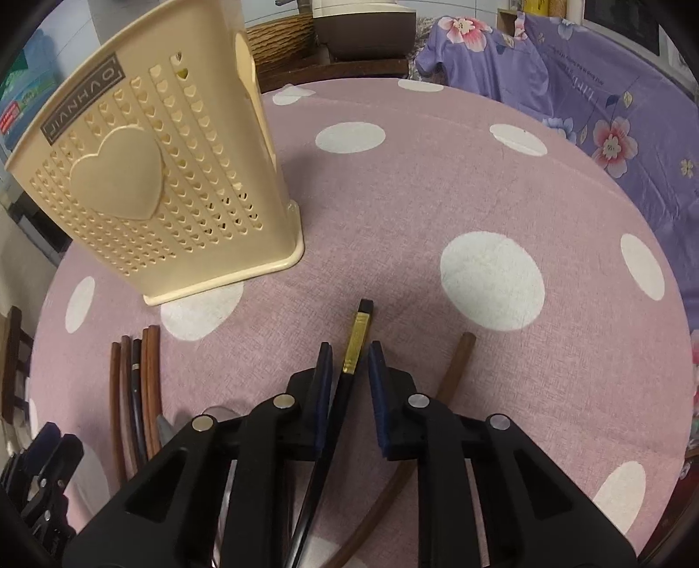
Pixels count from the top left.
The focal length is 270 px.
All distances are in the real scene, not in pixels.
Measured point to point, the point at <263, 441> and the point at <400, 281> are 0.11 m apart.
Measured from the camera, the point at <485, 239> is 0.16 m away.
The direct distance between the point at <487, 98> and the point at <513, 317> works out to 0.35 m.
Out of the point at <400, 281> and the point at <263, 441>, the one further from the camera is the point at <400, 281>.
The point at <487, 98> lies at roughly 0.29 m from the camera.
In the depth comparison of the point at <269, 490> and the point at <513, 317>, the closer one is the point at <269, 490>.
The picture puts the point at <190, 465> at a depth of 0.05 m.
